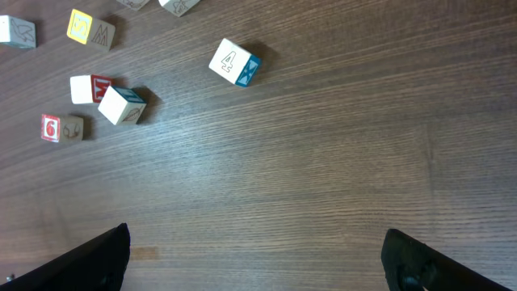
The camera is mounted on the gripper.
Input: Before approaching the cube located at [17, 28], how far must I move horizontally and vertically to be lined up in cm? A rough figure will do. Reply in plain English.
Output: For the TCP to aim directly at the cube located at [17, 28], the required in-plane correction is 29 cm left and 7 cm up.
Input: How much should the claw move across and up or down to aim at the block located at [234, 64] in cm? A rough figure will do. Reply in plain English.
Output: The end effector points straight at the block located at [234, 64] after shifting 2 cm left and 4 cm up.
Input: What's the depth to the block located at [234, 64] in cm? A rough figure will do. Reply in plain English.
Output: Looking through the camera, the block located at [234, 64] is about 23 cm away.
